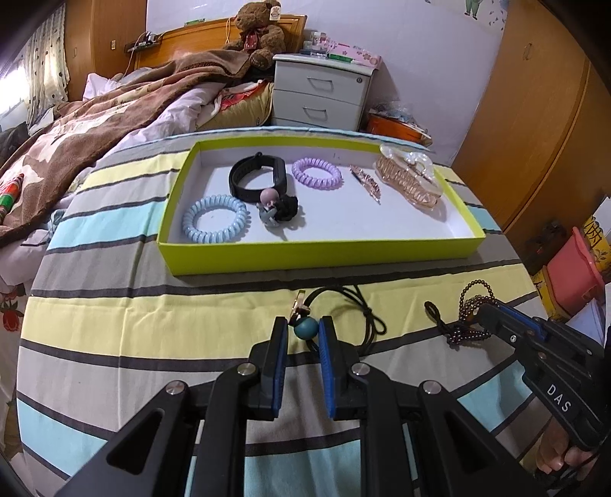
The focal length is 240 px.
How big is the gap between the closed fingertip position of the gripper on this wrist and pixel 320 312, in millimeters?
25

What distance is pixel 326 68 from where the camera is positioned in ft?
2.224

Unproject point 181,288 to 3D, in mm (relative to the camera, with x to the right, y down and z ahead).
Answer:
(-84, 17, 147)

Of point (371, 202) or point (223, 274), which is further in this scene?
point (371, 202)

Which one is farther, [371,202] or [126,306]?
[371,202]

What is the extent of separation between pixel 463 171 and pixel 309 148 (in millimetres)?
1217

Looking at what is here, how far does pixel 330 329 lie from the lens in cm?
10.8

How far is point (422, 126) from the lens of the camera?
3.563 feet

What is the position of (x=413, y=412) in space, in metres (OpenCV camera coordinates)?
(0.039, 0.052, 0.063)

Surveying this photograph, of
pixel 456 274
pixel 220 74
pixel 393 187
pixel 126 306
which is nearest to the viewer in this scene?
pixel 126 306

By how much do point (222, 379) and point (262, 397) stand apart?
0.016 meters

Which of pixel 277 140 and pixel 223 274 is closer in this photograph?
pixel 223 274

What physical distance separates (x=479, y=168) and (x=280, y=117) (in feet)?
3.135

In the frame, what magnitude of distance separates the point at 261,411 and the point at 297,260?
0.343ft

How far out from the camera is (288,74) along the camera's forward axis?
0.732 meters

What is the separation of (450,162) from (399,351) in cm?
153.0

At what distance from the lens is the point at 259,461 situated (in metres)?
0.092

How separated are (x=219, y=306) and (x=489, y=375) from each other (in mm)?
219

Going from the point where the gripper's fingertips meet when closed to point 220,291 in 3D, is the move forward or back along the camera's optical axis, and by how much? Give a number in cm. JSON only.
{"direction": "forward", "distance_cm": 2.0}

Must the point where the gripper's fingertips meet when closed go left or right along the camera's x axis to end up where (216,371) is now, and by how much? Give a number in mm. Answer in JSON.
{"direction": "left", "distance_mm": 50}

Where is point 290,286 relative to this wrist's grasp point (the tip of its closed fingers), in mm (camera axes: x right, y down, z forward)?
(-8, -19, 30)

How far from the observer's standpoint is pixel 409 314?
15.9 centimetres

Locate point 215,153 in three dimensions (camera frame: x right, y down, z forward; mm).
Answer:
(-94, -120, 224)

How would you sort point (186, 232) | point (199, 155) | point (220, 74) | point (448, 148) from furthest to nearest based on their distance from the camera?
point (448, 148)
point (220, 74)
point (199, 155)
point (186, 232)

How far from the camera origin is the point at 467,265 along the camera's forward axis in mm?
198

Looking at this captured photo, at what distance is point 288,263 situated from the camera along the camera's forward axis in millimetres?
159

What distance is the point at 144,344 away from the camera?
0.119 metres
